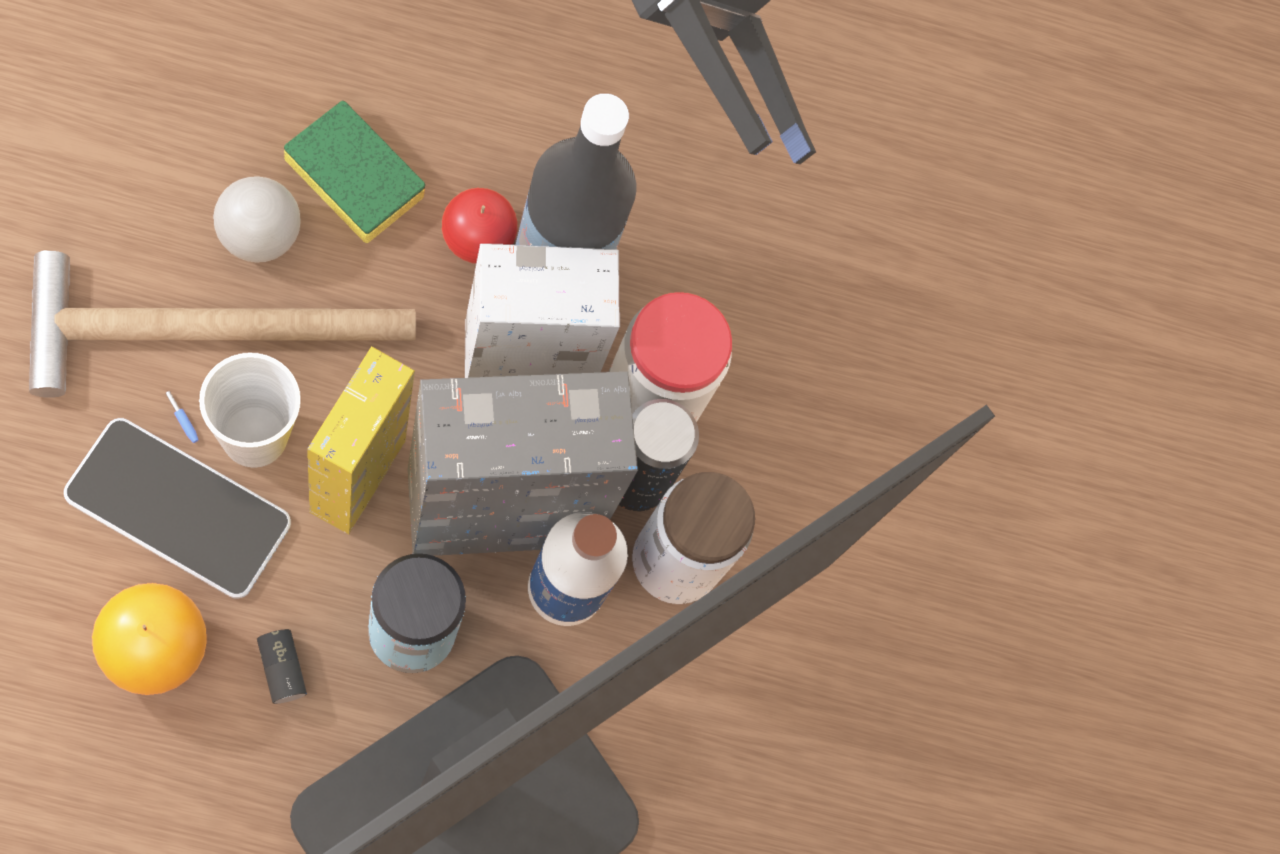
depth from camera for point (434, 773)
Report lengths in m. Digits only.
1.20
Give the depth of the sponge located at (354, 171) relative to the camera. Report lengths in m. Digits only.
1.55
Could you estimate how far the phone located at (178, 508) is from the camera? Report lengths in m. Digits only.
1.46
